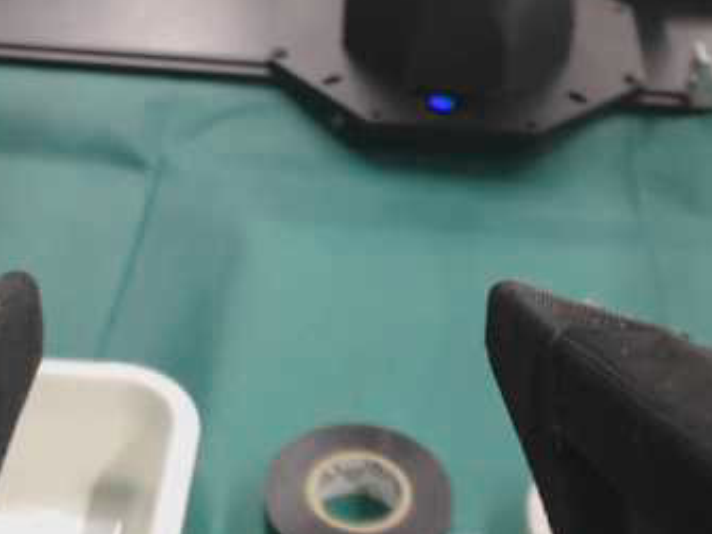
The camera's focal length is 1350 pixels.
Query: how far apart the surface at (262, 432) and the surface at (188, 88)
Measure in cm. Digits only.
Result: 27
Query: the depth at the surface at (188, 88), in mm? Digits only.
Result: 743
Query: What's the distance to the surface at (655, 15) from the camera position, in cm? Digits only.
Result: 84
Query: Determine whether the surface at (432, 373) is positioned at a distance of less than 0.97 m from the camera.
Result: yes
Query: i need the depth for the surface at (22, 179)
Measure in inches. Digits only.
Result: 27
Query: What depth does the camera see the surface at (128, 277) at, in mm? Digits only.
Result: 614
